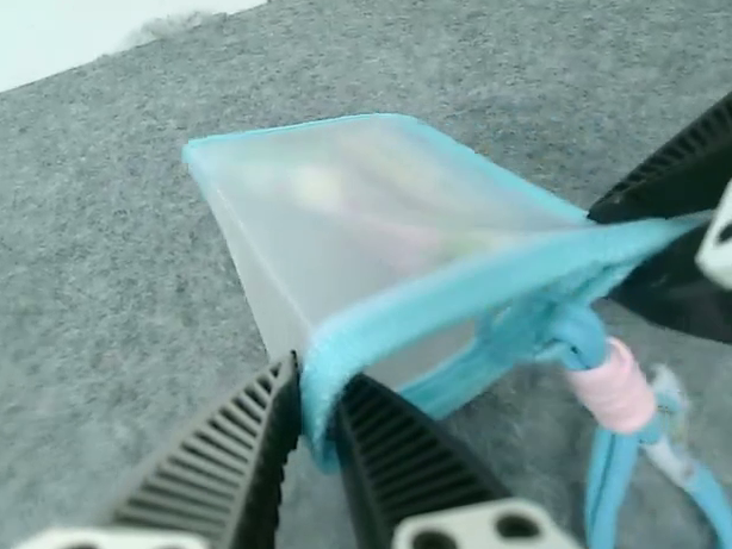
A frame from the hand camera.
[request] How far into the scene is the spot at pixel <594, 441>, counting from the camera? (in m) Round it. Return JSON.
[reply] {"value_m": 0.20}
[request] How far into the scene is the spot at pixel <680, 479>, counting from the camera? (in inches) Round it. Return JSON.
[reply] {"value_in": 7}
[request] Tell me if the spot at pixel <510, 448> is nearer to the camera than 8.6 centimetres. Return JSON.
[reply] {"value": false}
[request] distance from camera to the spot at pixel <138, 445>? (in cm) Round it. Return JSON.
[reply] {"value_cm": 21}
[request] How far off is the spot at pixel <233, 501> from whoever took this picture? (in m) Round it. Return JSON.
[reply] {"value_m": 0.08}
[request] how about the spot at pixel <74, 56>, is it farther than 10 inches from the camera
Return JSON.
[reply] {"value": true}
